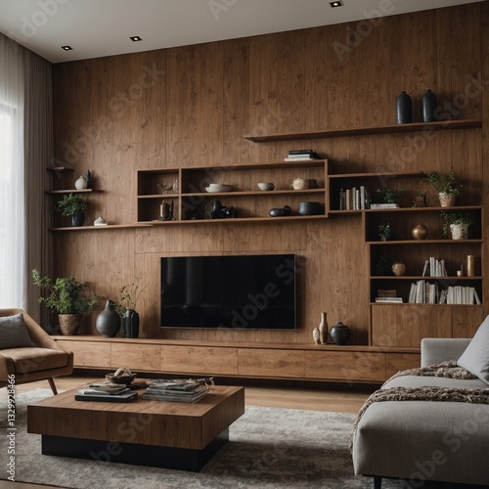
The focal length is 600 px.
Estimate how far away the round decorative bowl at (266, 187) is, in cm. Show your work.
Edge pixels: (257, 186), (274, 186)
True span ≈ 16.0 cm
Span in the image = 274 − 257 = 17 px
Depth = focal length × true span / span in the image = 600 × 16.0 / 17 = 564.7 cm
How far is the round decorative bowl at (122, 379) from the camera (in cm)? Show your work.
Edge pixels: (105, 378), (134, 379)
True span ≈ 17.3 cm
Span in the image = √((134 − 105)² + (379 − 378)²) = 29 px
Depth = focal length × true span / span in the image = 600 × 17.3 / 29 = 357.9 cm
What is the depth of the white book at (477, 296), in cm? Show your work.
Edge pixels: (474, 288), (479, 304)
True span ≈ 14.2 cm
Span in the image = √((479 − 474)² + (304 − 288)²) = 17 px
Depth = focal length × true span / span in the image = 600 × 14.2 / 17 = 501.2 cm
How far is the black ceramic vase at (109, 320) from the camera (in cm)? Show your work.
Edge pixels: (108, 299), (108, 337)
True span ≈ 36.4 cm
Span in the image = 337 − 299 = 38 px
Depth = focal length × true span / span in the image = 600 × 36.4 / 38 = 574.7 cm
